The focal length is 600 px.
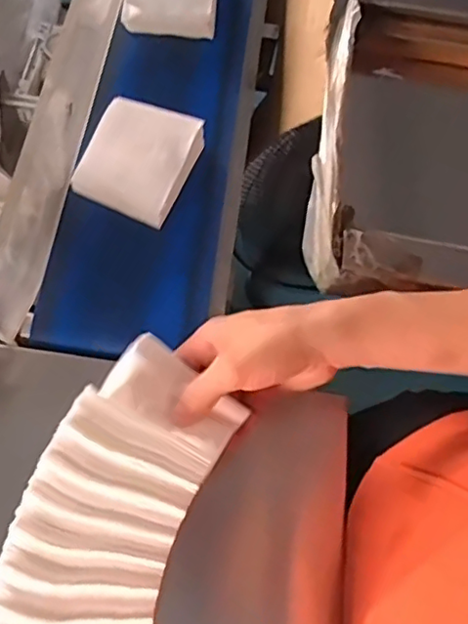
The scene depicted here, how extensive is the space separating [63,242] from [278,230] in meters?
0.798

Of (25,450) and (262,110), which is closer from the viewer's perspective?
(25,450)

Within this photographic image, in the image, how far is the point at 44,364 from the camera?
1.609 ft

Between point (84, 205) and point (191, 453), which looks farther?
point (84, 205)

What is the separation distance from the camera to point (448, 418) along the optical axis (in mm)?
466

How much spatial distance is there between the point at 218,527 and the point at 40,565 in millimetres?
487

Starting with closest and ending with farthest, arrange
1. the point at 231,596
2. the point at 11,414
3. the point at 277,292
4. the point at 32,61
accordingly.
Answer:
the point at 11,414
the point at 32,61
the point at 231,596
the point at 277,292

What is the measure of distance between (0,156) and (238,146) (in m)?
0.231

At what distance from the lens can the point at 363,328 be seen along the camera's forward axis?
0.402 metres

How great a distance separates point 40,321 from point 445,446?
1.076ft

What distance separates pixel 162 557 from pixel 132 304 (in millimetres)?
230

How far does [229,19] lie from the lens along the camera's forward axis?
644 millimetres

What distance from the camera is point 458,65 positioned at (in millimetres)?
608

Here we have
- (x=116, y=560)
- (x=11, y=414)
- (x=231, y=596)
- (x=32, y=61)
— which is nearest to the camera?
(x=116, y=560)

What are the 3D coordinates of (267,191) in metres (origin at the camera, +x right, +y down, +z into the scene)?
(0.066, -0.245, 1.221)

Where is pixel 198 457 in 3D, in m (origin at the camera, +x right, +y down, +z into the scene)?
(-0.024, 0.092, 0.396)

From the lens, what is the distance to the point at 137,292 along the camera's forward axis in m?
0.542

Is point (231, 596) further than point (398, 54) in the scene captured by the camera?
Yes

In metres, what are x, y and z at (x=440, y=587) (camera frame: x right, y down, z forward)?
(0.097, 0.130, 0.311)

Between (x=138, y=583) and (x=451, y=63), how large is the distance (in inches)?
21.36

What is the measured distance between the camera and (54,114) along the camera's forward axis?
0.467 meters

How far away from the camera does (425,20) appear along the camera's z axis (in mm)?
571

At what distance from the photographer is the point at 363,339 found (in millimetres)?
406
